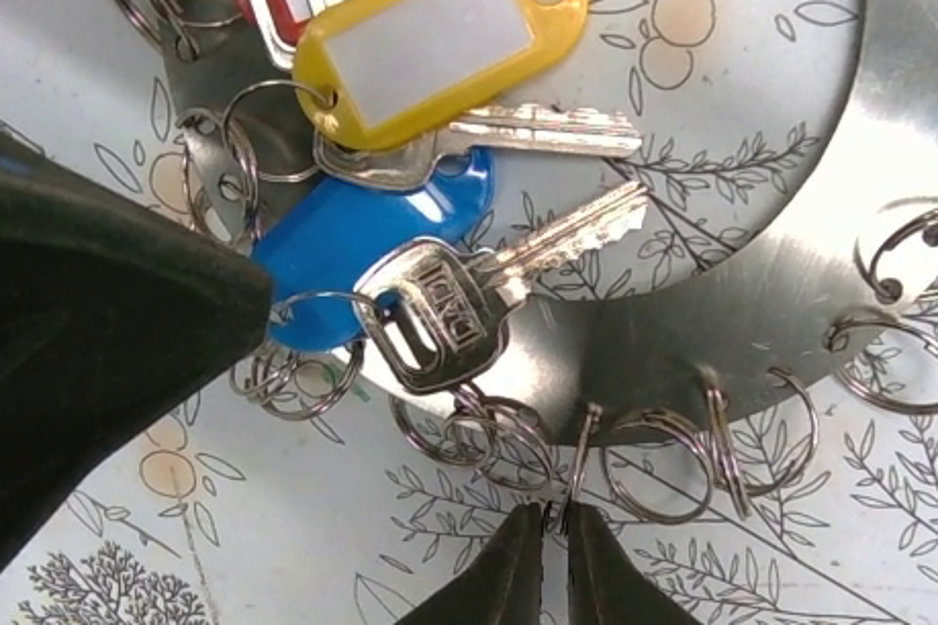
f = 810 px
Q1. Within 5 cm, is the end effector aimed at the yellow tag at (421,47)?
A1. no

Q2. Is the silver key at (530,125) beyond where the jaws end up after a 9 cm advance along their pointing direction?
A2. no

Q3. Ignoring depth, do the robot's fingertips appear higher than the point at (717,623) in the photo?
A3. yes

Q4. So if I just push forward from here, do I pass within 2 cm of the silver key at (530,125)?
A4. no

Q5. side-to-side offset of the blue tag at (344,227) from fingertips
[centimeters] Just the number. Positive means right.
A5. -3.4

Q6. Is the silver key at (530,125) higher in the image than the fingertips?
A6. yes

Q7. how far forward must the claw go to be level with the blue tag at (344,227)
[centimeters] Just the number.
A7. 2.7

